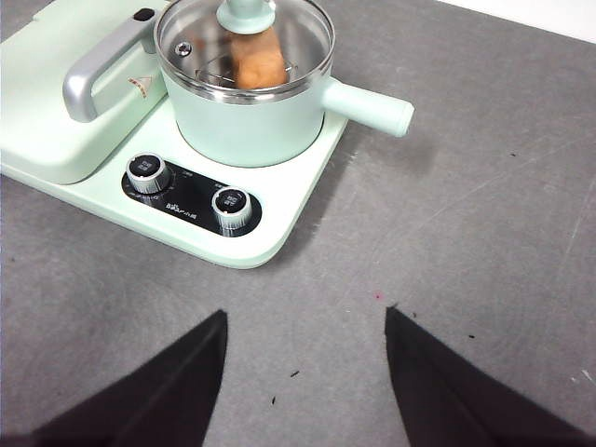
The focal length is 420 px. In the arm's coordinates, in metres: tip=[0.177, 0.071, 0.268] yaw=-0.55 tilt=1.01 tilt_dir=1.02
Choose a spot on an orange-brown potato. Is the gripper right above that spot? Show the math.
Orange-brown potato: at (259, 60)
Going straight down, the gripper lands: below the image
Error right in the image ≈ -0.042 m
Error up in the image ≈ 0.281 m
Image right, in the arm's axes = (cos(yaw), sin(yaw)) = (cos(-0.55), sin(-0.55)) = (0.853, -0.523)
Image up, in the arm's axes = (-sin(yaw), cos(yaw)) = (0.523, 0.853)
Move = error right · image right + error up · image up = -0.042 · (0.853, -0.523) + 0.281 · (0.523, 0.853) = (0.111, 0.262) m
Target = tip + move = (0.177, 0.071) + (0.111, 0.262) = (0.288, 0.333) m
Length of the move = √(0.111² + 0.262²) = 0.285 m
Lined up (within 0.02 m)? 0.285 ≥ 0.02, so no
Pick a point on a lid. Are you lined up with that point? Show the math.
Lid: at (243, 37)
Going straight down, the gripper lands: below the image
Error right in the image ≈ -0.054 m
Error up in the image ≈ 0.288 m
Image right, in the arm's axes = (cos(yaw), sin(yaw)) = (cos(-0.55), sin(-0.55)) = (0.853, -0.523)
Image up, in the arm's axes = (-sin(yaw), cos(yaw)) = (0.523, 0.853)
Move = error right · image right + error up · image up = -0.054 · (0.853, -0.523) + 0.288 · (0.523, 0.853) = (0.105, 0.274) m
Target = tip + move = (0.177, 0.071) + (0.105, 0.274) = (0.282, 0.345) m
Length of the move = √(0.105² + 0.274²) = 0.293 m
Lined up (within 0.02 m)? 0.293 ≥ 0.02, so no
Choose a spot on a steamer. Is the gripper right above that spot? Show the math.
Steamer: at (251, 120)
Going straight down, the gripper lands: below the image
Error right in the image ≈ -0.045 m
Error up in the image ≈ 0.227 m
Image right, in the arm's axes = (cos(yaw), sin(yaw)) = (cos(-0.55), sin(-0.55)) = (0.853, -0.523)
Image up, in the arm's axes = (-sin(yaw), cos(yaw)) = (0.523, 0.853)
Move = error right · image right + error up · image up = -0.045 · (0.853, -0.523) + 0.227 · (0.523, 0.853) = (0.080, 0.217) m
Target = tip + move = (0.177, 0.071) + (0.080, 0.217) = (0.257, 0.288) m
Length of the move = √(0.080² + 0.217²) = 0.231 m
Lined up (within 0.02 m)? 0.231 ≥ 0.02, so no
